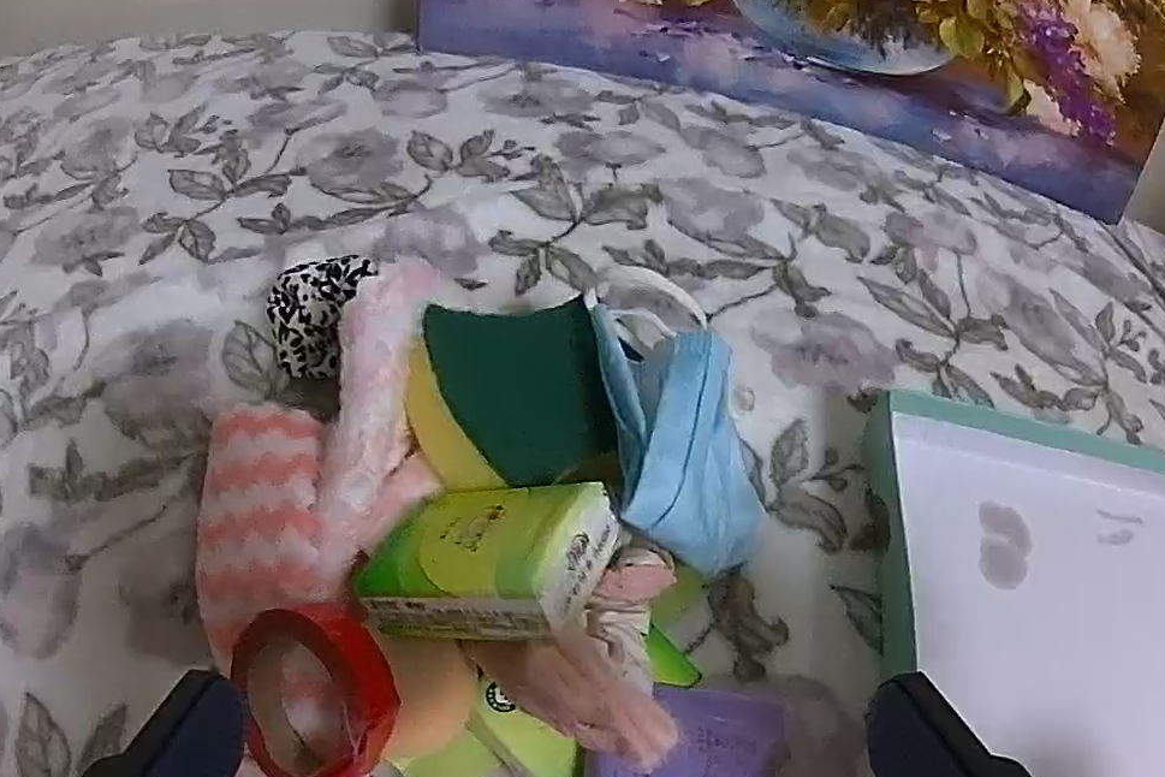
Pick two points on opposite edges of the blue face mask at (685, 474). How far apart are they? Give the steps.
Actual size ≈ 8.1 cm
Endpoints: (667, 336), (699, 570)
Apparent size = √((699 − 667)² + (570 − 336)²) = 236 px
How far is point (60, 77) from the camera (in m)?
0.496
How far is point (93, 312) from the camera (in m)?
0.319
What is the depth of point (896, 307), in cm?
36.8
